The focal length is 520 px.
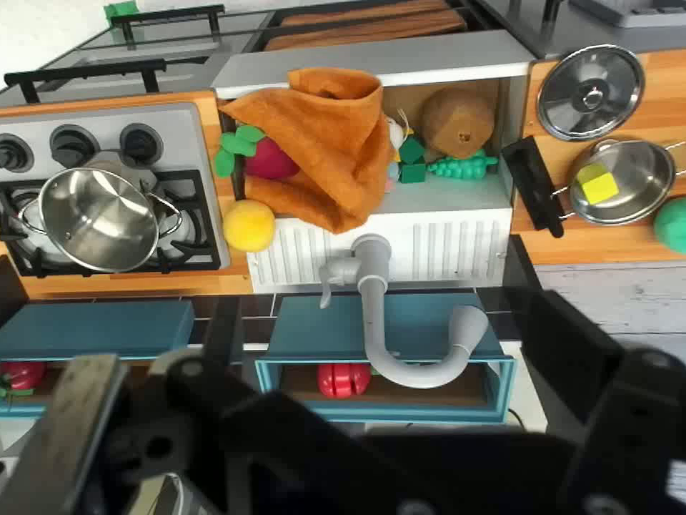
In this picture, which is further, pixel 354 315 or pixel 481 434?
pixel 354 315

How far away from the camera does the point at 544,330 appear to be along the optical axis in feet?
0.515

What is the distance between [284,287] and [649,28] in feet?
1.625

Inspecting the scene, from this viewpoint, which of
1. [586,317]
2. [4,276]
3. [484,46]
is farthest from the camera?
[4,276]

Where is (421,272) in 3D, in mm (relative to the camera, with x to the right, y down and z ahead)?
(97, 18, 661)

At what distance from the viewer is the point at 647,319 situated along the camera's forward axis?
606mm

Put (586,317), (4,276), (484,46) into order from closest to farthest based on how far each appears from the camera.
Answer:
1. (586,317)
2. (484,46)
3. (4,276)

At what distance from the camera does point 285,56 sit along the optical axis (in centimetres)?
61.8

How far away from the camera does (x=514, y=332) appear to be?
58.8 centimetres

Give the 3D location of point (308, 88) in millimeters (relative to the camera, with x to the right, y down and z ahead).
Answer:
(-37, -179, 555)

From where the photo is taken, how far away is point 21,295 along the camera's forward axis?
712 mm

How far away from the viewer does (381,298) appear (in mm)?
553

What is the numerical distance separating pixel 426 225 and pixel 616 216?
7.91 inches

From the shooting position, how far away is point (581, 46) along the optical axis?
0.530 meters

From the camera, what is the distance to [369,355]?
48.4 cm

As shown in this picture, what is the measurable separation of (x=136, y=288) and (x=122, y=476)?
2.213 ft

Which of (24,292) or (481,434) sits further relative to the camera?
(24,292)

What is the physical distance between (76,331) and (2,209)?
179 mm

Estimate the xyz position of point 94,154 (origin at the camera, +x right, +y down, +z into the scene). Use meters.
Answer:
(-0.278, -0.116, 0.569)

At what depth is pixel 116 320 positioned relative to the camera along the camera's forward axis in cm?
64.2

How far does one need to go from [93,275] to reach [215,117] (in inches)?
11.63

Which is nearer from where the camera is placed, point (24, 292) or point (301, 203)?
point (301, 203)

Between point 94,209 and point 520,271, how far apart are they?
1.605 feet
